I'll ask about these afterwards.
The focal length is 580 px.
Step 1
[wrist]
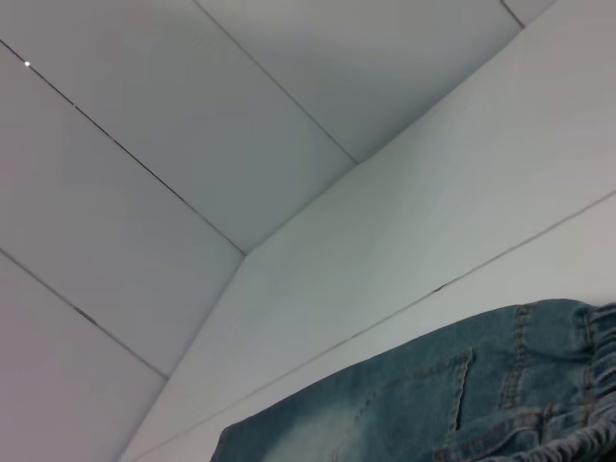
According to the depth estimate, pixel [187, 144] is 124.1 centimeters from the camera.
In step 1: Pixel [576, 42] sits 71.7 centimeters from the camera.
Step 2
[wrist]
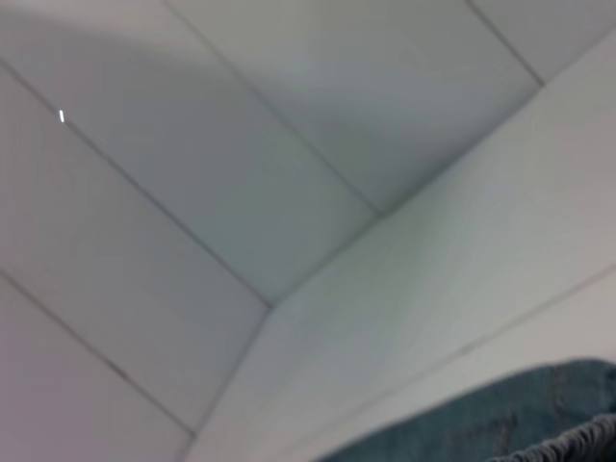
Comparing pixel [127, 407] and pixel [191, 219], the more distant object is pixel [191, 219].
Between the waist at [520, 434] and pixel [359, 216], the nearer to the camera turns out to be the waist at [520, 434].
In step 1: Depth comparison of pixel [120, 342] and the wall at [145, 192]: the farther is the wall at [145, 192].
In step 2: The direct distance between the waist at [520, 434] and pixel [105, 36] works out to 106.9 centimeters.
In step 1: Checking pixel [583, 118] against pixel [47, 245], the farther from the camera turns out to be pixel [47, 245].
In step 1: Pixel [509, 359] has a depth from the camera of 37.2 centimeters.
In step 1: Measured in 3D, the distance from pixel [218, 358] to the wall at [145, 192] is 47.3 centimeters.
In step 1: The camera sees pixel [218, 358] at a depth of 96.9 centimeters.
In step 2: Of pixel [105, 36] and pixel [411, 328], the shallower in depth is pixel [411, 328].
